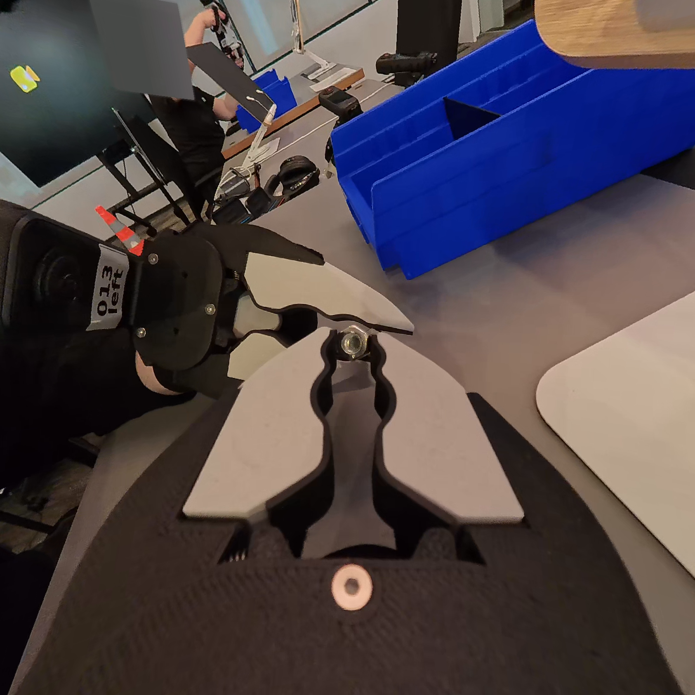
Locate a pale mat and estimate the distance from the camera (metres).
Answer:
(663, 430), 0.159 metres

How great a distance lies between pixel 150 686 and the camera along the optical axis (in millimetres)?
40

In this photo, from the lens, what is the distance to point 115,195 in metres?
4.296

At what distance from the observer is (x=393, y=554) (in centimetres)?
17.4

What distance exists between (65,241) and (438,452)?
149 mm

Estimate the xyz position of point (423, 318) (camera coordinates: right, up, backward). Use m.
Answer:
(0.065, 0.024, -0.281)

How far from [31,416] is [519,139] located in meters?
0.485

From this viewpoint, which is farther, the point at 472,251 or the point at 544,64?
the point at 544,64

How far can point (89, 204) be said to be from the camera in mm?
4283

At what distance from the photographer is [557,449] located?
175 millimetres

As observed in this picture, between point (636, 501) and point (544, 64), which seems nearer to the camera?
point (636, 501)

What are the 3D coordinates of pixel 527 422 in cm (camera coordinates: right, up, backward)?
(10.5, -4.4, -19.1)

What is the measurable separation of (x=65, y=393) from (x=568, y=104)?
0.482m

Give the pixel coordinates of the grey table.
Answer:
(491,323)

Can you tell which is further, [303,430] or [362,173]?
[362,173]

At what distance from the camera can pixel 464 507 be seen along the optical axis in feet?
0.211

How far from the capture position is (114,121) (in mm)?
2992

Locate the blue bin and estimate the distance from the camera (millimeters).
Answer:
(534, 164), 263 millimeters

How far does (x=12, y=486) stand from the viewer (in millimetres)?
1813

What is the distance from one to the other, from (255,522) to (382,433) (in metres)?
0.034
